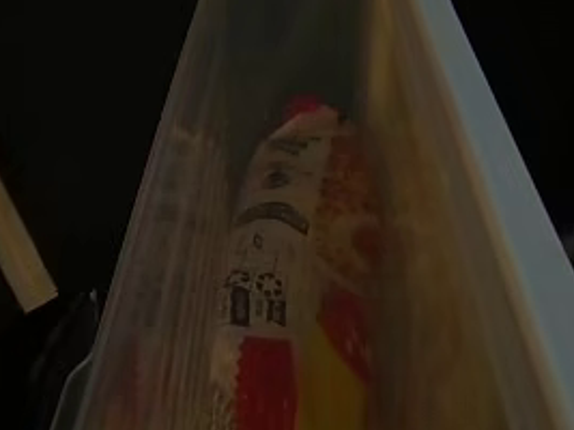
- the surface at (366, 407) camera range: 10.1 cm
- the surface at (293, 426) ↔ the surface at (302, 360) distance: 1.0 cm
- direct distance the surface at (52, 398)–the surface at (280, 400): 2.6 cm
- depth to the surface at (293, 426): 9.4 cm
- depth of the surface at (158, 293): 11.2 cm
